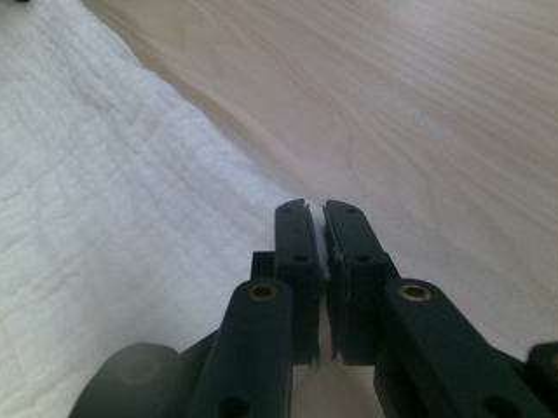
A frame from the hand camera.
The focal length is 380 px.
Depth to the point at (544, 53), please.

0.170 metres

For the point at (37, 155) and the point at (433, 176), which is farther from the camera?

the point at (37, 155)

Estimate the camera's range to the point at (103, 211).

0.173 metres

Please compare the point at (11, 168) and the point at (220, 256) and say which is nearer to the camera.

the point at (220, 256)

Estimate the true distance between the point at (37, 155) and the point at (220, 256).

0.131 metres

